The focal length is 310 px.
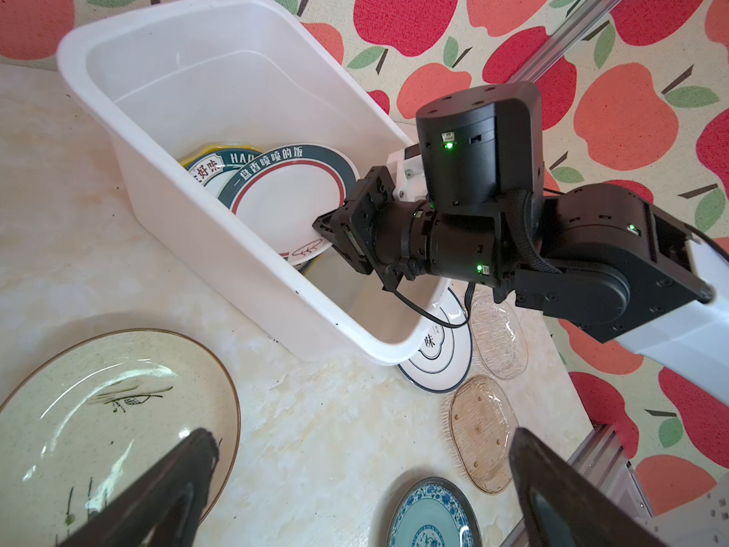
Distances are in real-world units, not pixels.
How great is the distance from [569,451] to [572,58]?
0.731m

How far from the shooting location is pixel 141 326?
0.312 metres

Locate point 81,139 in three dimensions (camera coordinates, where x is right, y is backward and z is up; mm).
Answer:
(-325, -344, 144)

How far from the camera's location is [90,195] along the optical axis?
1.079ft

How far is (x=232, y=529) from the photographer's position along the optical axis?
29.6cm

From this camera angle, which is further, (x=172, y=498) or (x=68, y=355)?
(x=68, y=355)

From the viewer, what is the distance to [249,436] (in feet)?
1.079

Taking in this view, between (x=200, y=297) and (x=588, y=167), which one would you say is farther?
(x=588, y=167)

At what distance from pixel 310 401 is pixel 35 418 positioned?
24.0 cm

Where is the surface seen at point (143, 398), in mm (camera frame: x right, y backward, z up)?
(-210, -289, -110)

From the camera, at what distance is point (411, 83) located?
0.610 metres

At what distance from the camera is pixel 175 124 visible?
1.072ft

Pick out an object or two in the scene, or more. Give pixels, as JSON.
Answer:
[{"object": "tilted plate", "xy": [290, 208]}]

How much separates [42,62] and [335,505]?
588 mm

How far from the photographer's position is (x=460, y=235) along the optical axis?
216mm

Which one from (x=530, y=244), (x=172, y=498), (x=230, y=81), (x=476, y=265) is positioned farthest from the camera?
(x=230, y=81)

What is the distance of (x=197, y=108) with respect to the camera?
341 millimetres

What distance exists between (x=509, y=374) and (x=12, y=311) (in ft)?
2.193
